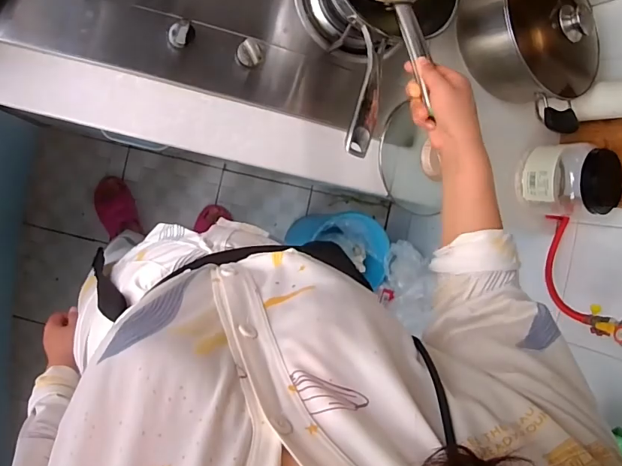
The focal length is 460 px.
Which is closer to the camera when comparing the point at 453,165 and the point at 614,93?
the point at 453,165

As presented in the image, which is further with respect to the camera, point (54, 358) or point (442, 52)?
point (442, 52)

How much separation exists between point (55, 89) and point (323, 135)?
1.329ft

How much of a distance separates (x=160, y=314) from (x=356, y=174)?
1.493ft

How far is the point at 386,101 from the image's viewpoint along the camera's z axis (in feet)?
2.349

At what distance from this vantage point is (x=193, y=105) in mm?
620

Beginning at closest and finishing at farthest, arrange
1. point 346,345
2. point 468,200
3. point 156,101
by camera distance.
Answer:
point 346,345, point 468,200, point 156,101

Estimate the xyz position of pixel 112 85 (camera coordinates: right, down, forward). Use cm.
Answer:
(-27.3, -19.5, 56.5)

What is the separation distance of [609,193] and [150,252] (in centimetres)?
75.6

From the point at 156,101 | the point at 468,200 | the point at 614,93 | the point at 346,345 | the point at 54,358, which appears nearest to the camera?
the point at 346,345

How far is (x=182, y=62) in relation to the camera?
1.986ft

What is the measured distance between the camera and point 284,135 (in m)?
0.680

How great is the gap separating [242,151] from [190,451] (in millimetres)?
486

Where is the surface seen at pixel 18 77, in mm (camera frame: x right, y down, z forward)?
(-398, -196, 508)

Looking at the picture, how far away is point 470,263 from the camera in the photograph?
438mm

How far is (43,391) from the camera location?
1.434ft

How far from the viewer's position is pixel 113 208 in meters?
1.244

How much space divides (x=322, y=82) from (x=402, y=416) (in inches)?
25.31

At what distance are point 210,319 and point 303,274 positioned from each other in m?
0.102

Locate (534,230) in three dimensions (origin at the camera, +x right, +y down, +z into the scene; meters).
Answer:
(0.479, 0.007, 0.910)

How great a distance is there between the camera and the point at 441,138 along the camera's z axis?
1.558 feet

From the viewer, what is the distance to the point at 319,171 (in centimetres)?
70.5

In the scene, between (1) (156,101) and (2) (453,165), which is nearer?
(2) (453,165)
